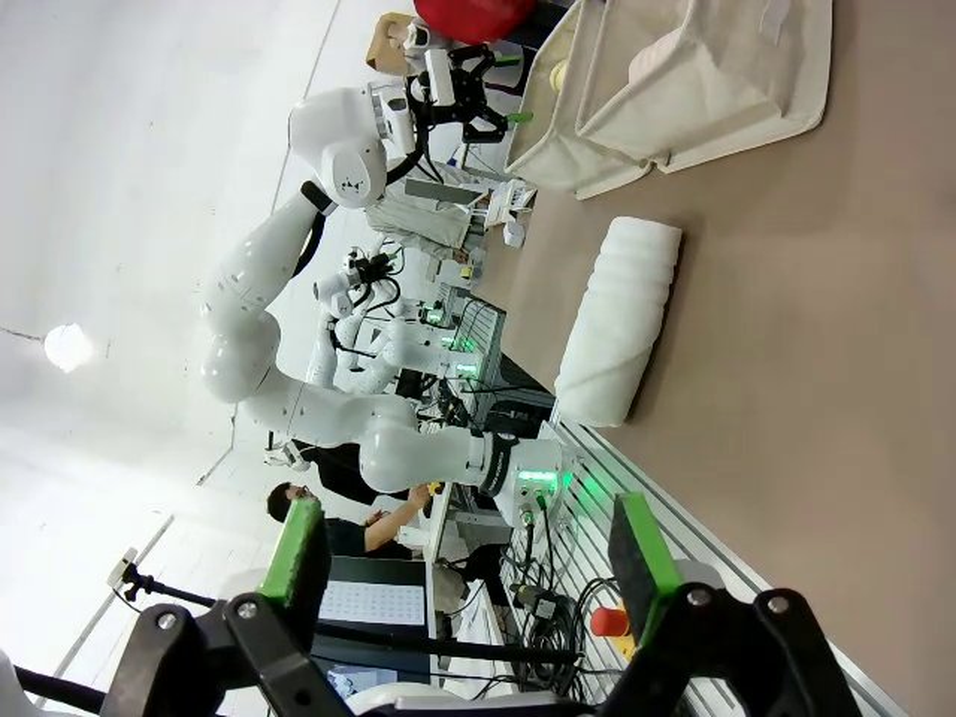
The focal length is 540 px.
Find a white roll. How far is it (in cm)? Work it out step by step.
Position in the image: (620, 317)
Edges: (585, 424), (652, 222)
Size in the image = sqrt((652 - 585)**2 + (424 - 222)**2) = 213 px
True size ~ 21.3 cm
Depth = focal length * true size / size in the image = 540 * 21.3 / 213 = 54.0 cm
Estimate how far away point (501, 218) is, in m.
2.42
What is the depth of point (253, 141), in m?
4.75
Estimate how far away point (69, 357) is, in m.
4.39
